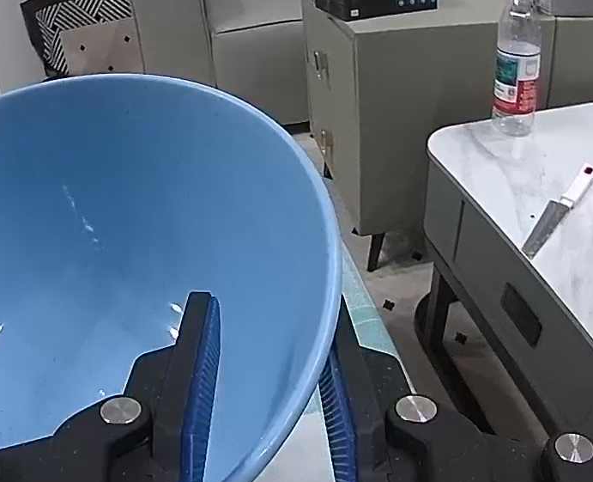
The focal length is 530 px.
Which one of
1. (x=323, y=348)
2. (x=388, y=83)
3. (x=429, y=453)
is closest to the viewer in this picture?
(x=429, y=453)

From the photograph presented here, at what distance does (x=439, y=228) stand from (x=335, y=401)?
66.5 centimetres

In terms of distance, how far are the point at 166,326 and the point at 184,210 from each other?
0.044 meters

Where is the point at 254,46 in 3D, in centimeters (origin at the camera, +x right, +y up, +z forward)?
(-10.5, 49.6, 128.4)

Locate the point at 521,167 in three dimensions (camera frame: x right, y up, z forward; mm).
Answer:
(301, 92, 652)

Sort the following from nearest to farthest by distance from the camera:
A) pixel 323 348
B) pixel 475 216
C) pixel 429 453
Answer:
pixel 429 453 → pixel 323 348 → pixel 475 216

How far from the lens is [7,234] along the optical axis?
179mm

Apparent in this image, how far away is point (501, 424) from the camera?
0.748 m

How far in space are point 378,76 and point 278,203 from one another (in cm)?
67.0

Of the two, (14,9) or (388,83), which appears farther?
(14,9)

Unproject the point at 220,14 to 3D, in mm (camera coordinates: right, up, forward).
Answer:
(-205, 622, 1347)

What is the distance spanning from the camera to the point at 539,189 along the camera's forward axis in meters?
0.609

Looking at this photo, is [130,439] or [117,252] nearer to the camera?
[130,439]

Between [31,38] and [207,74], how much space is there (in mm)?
958

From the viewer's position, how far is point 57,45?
73.61 inches

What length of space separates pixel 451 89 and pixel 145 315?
0.724 metres

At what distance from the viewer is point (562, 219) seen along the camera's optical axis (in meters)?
0.559

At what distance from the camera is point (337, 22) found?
0.796 metres

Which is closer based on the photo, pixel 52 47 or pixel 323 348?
pixel 323 348

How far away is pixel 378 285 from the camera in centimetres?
102.2

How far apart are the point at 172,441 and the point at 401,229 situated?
2.960ft

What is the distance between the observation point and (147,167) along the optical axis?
179 millimetres

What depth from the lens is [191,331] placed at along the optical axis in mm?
104
